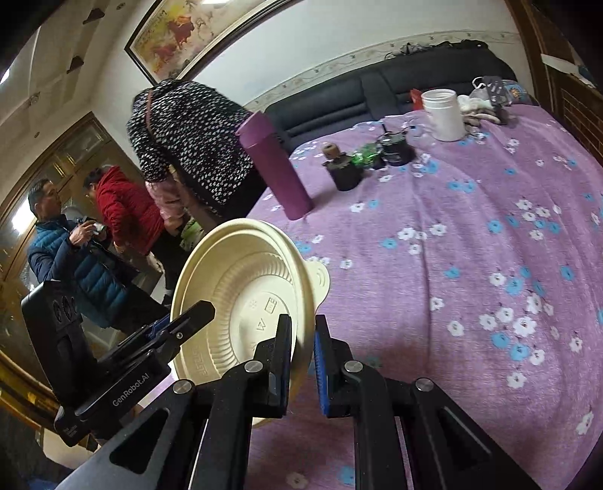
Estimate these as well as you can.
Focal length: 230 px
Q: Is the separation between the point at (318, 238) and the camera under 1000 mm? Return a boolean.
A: True
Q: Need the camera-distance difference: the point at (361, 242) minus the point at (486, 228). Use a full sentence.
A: Compared with the point at (486, 228), the point at (361, 242) is farther from the lens by 112 mm.
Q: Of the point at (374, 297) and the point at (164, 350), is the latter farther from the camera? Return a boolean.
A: False
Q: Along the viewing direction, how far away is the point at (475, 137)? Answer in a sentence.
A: The distance from the camera to the point at (475, 137) comes out to 366 mm.
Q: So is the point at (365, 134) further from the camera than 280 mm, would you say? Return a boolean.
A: True
